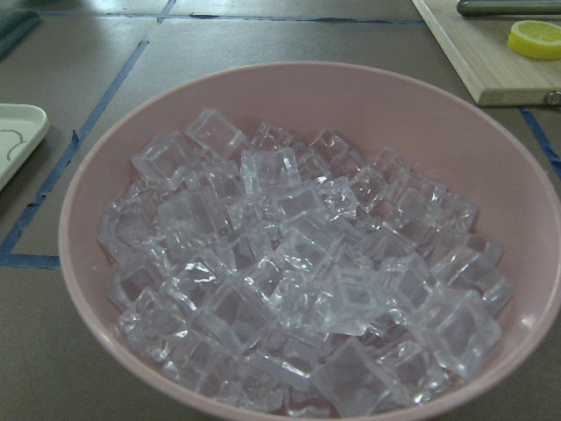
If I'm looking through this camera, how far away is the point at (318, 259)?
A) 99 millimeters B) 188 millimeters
B)
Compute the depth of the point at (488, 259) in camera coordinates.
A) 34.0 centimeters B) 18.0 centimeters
B)
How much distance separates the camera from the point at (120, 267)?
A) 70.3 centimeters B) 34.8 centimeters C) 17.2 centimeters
C)
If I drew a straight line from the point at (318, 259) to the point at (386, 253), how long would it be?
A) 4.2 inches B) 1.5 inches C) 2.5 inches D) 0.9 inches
B)
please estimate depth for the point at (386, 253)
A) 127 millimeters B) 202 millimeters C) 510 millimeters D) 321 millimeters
B)
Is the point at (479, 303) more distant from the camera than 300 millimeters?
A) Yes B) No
B)
